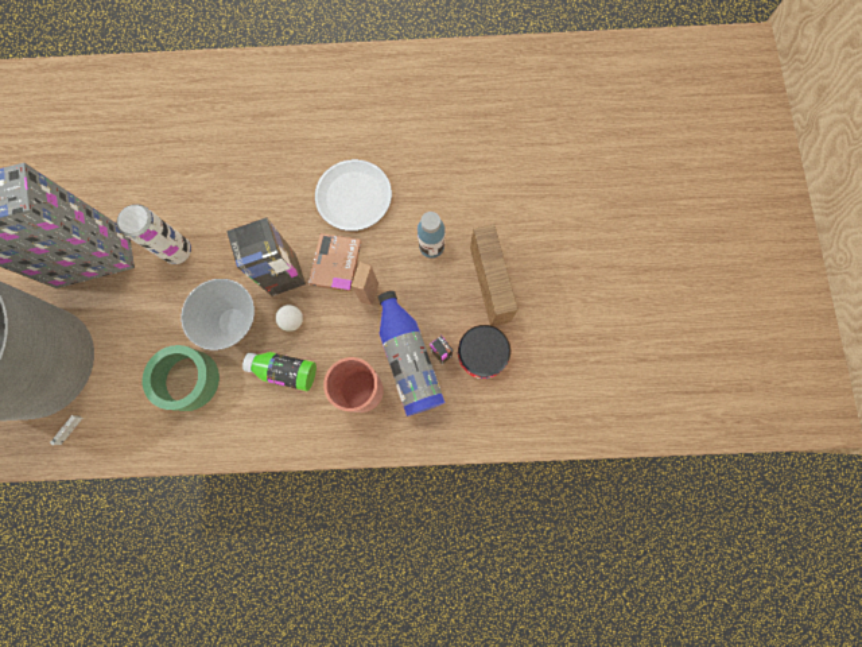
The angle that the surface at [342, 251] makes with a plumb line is 90°.
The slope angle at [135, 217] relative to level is 0°.
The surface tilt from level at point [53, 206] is 90°.
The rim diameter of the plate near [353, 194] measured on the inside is 12.7 cm.
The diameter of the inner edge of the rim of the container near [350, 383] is 7.0 cm.
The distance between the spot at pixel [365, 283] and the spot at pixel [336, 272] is 11.5 cm.
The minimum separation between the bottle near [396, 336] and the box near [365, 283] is 1.2 cm.
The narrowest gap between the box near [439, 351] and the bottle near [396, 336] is 0.7 cm.
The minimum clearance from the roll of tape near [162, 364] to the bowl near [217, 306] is 1.5 cm.
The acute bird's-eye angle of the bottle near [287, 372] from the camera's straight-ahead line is 72°.
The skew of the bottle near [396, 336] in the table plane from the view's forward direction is 14°.
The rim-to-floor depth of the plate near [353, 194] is 1.1 cm.
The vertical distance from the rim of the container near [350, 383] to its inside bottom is 10.4 cm.
